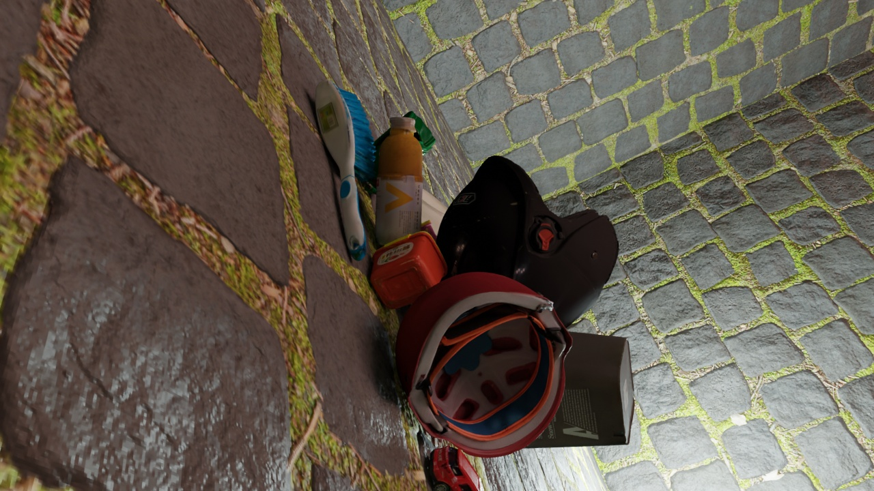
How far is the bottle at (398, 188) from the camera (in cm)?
91.7
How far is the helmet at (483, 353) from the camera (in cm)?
77.4
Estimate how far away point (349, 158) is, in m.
0.84
